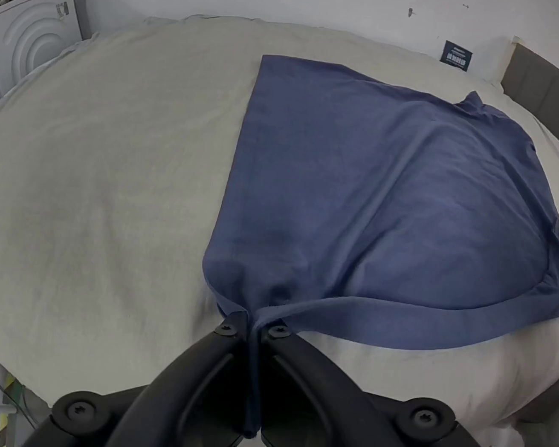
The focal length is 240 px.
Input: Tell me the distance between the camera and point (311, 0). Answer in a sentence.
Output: The camera sees point (311, 0) at a depth of 72.0 centimeters.
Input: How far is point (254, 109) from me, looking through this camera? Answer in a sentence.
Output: The distance from the camera to point (254, 109) is 28.3 centimeters.
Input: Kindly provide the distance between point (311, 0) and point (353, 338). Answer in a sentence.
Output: A straight line from point (311, 0) to point (353, 338) would be 116.0 centimeters long.
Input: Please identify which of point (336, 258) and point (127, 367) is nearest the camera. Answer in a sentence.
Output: Comparing point (336, 258) with point (127, 367), the nearer to the camera is point (127, 367).
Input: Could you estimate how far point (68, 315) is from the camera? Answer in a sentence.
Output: The image puts point (68, 315) at a depth of 12.9 centimeters.
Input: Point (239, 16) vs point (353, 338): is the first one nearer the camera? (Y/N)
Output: N
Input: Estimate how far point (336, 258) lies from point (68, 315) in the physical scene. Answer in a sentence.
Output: Point (68, 315) and point (336, 258) are 21.4 centimeters apart.
